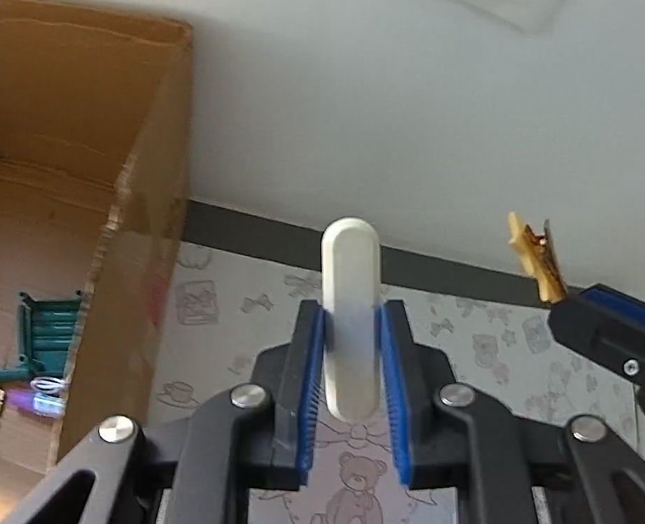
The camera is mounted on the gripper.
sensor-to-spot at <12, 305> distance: 12 inches
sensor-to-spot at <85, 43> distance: 9 inches
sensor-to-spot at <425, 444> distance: 3 inches
